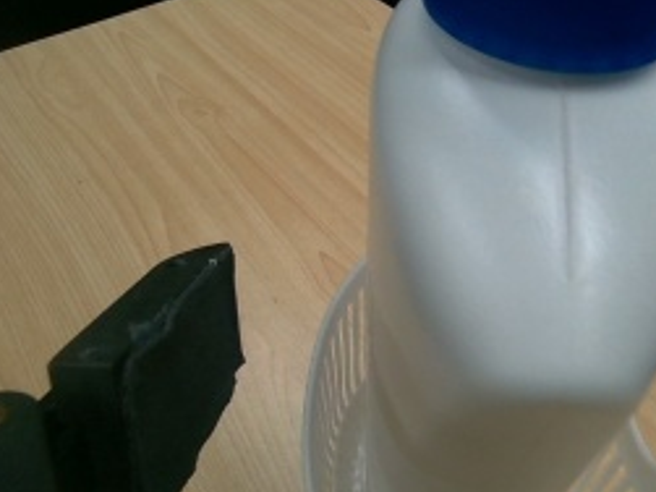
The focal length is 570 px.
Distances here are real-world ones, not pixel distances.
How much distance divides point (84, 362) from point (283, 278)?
245mm

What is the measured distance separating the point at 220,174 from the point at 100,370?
312 mm

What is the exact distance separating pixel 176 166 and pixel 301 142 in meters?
0.08

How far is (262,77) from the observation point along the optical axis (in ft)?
1.43

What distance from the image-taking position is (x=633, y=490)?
0.15 meters

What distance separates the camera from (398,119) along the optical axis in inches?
2.94

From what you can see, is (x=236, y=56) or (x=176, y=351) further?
(x=236, y=56)

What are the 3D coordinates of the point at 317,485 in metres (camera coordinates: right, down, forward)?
(-0.002, 0.063, 0.153)

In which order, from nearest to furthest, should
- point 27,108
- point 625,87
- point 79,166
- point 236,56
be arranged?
point 625,87 < point 79,166 < point 27,108 < point 236,56

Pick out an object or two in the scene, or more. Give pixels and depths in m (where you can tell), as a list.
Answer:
- bottle [537,228]
- basket [341,448]: 0.187 m

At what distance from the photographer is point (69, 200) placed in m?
0.36

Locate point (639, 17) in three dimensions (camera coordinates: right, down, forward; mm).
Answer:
(36, -27, 62)

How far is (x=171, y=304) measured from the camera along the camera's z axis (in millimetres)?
78

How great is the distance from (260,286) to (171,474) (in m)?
0.23

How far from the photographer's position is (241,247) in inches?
12.96

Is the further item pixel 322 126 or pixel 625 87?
pixel 322 126

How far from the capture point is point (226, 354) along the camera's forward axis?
0.09 metres

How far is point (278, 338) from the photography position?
289mm
